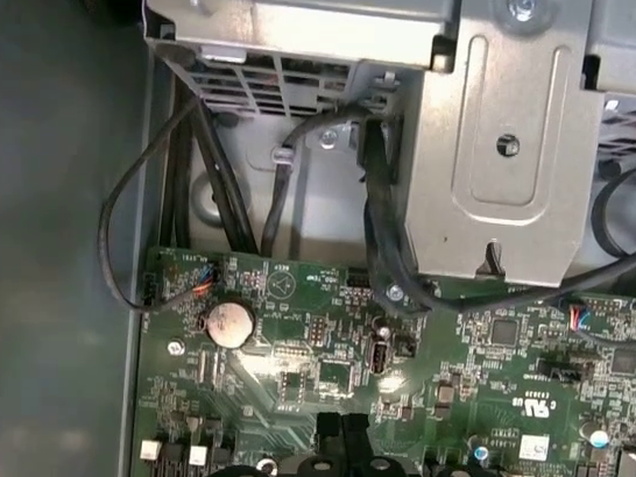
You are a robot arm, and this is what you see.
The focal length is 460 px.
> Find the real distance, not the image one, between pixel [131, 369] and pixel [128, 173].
8.9 cm
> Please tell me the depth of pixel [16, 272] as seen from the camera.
11.6 cm
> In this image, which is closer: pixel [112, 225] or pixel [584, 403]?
pixel [112, 225]
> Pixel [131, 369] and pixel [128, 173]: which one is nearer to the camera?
pixel [128, 173]
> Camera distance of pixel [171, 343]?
20.2 cm
